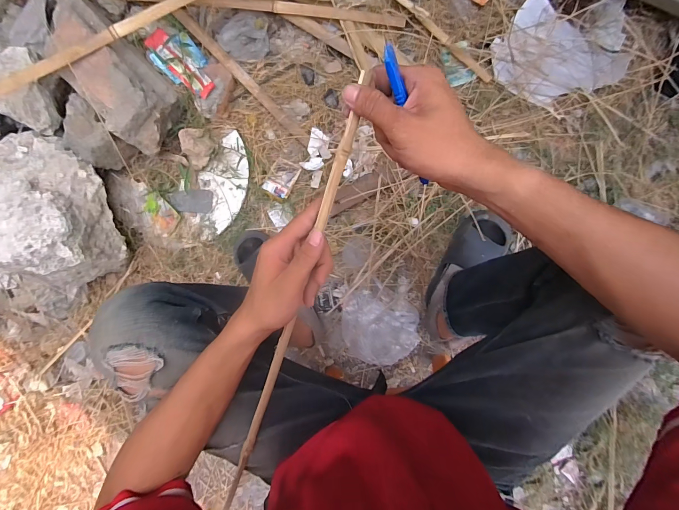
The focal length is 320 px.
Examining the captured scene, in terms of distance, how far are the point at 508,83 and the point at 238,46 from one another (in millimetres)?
656

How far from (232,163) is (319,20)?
398 mm

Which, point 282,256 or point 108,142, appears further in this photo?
point 108,142

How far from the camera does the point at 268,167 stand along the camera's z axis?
82.0 cm

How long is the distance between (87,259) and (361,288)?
609mm

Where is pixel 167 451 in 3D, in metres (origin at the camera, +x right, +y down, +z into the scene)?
(-0.181, 0.207, 0.339)

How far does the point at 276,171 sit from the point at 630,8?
0.877 meters

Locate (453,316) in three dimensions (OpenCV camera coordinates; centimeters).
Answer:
(23.5, 12.7, 66.0)

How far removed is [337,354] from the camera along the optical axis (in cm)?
85.1

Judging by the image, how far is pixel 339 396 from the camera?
50.9cm

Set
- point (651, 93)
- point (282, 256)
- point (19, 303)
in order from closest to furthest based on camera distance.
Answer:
point (282, 256) < point (651, 93) < point (19, 303)

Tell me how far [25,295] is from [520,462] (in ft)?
3.757

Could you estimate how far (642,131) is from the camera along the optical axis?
0.724m

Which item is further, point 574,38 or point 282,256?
point 574,38

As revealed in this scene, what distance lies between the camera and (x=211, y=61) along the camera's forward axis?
0.794 m

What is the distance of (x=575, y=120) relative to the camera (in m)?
0.733

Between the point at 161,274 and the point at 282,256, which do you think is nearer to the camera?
the point at 282,256

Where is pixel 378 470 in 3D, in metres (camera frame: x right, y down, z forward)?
(0.042, 0.234, 0.349)

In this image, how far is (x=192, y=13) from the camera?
803 millimetres

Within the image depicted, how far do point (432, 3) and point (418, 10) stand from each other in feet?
0.186

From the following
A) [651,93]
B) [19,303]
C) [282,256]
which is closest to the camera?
[282,256]

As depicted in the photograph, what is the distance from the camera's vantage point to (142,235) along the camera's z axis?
2.769ft

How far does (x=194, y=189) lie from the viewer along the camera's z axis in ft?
2.724
